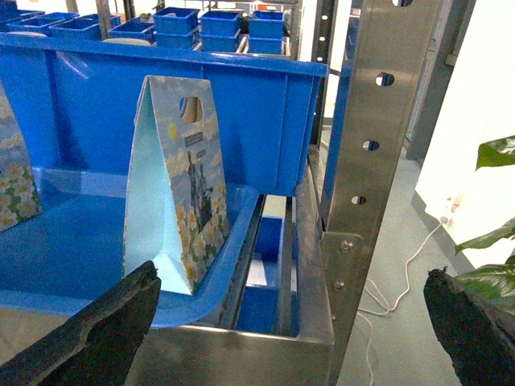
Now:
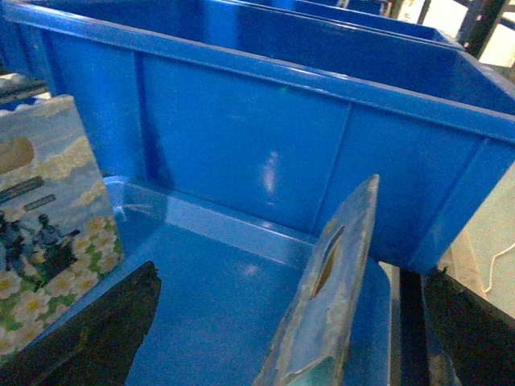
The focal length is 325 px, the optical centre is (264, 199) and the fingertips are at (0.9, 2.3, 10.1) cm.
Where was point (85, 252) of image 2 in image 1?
[5, 192]
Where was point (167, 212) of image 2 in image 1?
[81, 186]
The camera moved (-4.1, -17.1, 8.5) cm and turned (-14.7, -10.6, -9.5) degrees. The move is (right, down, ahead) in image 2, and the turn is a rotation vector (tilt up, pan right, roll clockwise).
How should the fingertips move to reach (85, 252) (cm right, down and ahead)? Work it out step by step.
Match in image 1: (5, 192)
Lens distortion: small
With the camera's turn undone = (5, 192) rotated by (14.7, 10.6, 9.5) degrees = (92, 76)
Parallax in y = 76 − 252 = -176 px
Pixels from centre = 76 − 199 = -123 px
Depth = (focal length × move down − pixels from centre × move ahead) ÷ parallax = (325 × (-17.1) − (-123) × 8.5) ÷ (-176) = (-5557.5 − (-1045.5)) ÷ (-176) = -4512 ÷ (-176) = 25.6 cm
Right of the camera = (x − centre x) × depth ÷ focal length = (85 − 264) × 25.6 ÷ 325 = -14.1 cm
Down from the camera = (y − centre y) × depth ÷ focal length = (252 − 199) × 25.6 ÷ 325 = 4.2 cm
Offset = (right, down, depth) − fingertips = (-14.1, 4.2, 25.6) − (0.9, 2.3, 10.1) = (-15.0, 1.9, 15.5) cm
Between the fingers? no
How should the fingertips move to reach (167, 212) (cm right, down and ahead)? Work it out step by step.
Match in image 1: (81, 186)
Lens distortion: small
With the camera's turn undone = (81, 186) rotated by (14.7, 10.6, 9.5) degrees = (157, 79)
Parallax in y = 79 − 212 = -133 px
Pixels from centre = 79 − 199 = -120 px
Depth = (focal length × move down − pixels from centre × move ahead) ÷ parallax = (325 × (-17.1) − (-120) × 8.5) ÷ (-133) = (-5557.5 − (-1020)) ÷ (-133) = -4537.5 ÷ (-133) = 34.1 cm
Right of the camera = (x − centre x) × depth ÷ focal length = (167 − 264) × 34.1 ÷ 325 = -10.2 cm
Down from the camera = (y − centre y) × depth ÷ focal length = (212 − 199) × 34.1 ÷ 325 = 1.4 cm
Offset = (right, down, depth) − fingertips = (-10.2, 1.4, 34.1) − (0.9, 2.3, 10.1) = (-11.1, -0.9, 24.0) cm
Between the fingers? no
